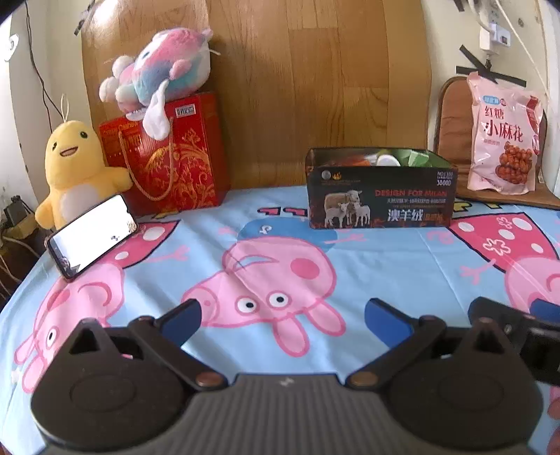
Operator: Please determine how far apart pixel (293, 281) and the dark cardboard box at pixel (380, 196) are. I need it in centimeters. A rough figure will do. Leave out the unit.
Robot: 15
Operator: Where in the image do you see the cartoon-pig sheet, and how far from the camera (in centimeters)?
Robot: (385, 259), 26 cm
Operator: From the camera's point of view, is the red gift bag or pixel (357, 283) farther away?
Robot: red gift bag
